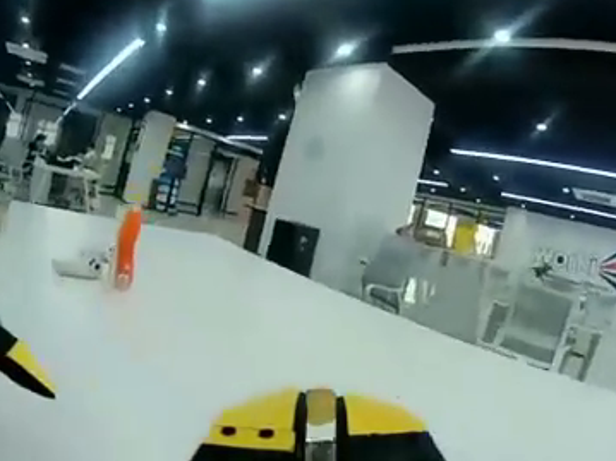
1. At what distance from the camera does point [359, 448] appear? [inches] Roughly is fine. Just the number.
3
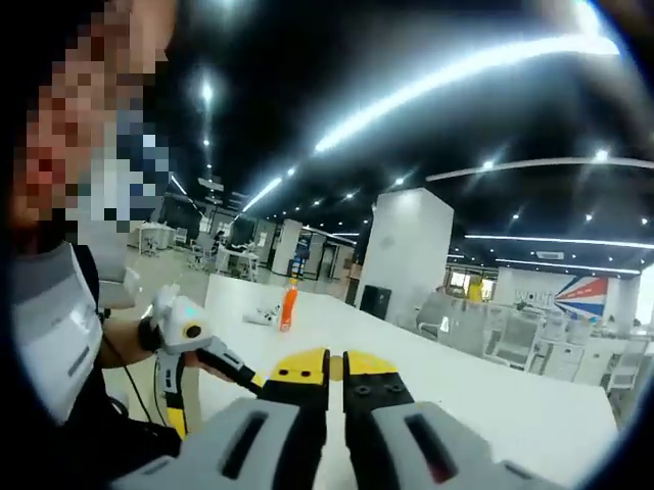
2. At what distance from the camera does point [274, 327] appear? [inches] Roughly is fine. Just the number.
35
